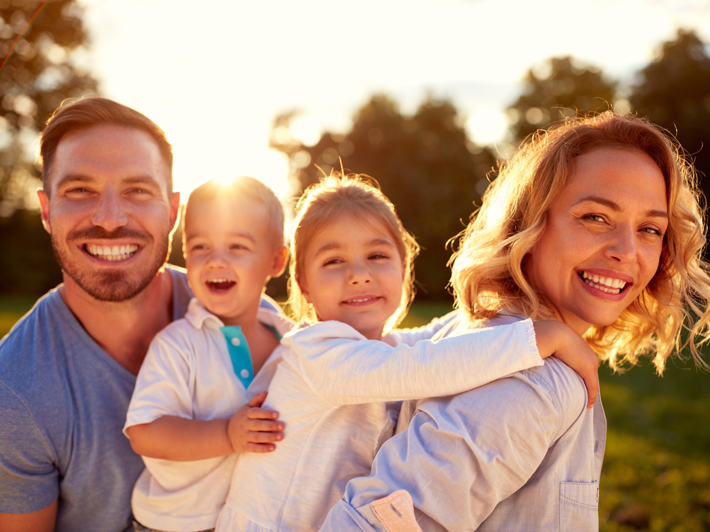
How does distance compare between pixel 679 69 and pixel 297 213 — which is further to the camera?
pixel 679 69

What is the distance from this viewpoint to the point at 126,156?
10.1ft

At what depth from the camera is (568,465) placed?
77.1 inches

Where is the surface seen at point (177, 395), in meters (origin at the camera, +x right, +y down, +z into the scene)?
(-0.84, 0.62, 2.63)

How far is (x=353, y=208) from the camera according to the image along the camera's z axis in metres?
2.69

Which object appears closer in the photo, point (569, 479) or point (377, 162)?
point (569, 479)

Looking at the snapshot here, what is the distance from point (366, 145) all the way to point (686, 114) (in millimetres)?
15047

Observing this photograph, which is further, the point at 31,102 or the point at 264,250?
the point at 31,102

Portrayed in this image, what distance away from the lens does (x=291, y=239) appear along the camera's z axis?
9.59 ft

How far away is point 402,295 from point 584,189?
1136mm

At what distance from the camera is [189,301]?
11.7 ft

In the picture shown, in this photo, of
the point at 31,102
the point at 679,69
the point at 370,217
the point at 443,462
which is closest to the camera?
the point at 443,462

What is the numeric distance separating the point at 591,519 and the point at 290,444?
1195 millimetres

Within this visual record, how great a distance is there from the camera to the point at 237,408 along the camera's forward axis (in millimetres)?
2747

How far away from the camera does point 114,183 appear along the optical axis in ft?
10.0

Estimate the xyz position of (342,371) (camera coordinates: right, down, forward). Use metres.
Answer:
(-0.05, 0.41, 2.14)

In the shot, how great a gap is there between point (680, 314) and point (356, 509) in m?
1.80

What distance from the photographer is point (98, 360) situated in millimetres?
2961

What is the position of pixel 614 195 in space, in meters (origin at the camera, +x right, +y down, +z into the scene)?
(1.04, -0.28, 2.20)

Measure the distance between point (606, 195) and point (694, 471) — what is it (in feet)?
14.9

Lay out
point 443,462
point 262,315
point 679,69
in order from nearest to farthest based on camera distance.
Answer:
point 443,462, point 262,315, point 679,69

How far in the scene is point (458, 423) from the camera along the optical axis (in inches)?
72.7

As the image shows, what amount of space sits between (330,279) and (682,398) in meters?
7.74
